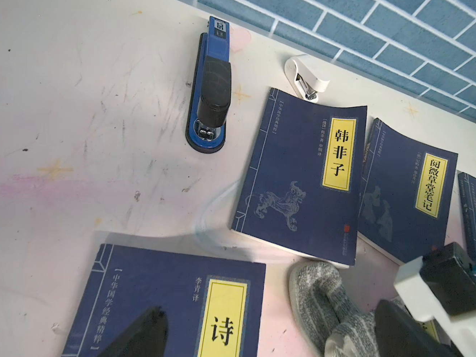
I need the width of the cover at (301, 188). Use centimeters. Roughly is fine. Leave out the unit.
12
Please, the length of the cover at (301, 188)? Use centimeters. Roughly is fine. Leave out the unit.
18
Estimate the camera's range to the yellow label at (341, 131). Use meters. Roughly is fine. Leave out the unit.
0.30
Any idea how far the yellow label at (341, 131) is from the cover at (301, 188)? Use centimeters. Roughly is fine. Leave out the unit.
9
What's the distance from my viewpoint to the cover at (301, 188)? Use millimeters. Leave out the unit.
270
